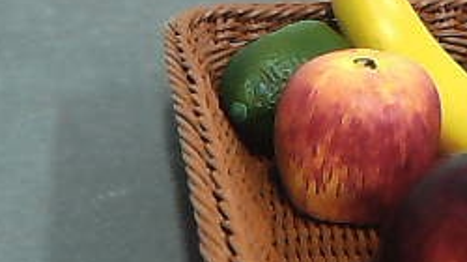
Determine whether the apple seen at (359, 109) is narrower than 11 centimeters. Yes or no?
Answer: yes
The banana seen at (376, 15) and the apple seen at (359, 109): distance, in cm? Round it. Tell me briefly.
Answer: approx 10 centimeters
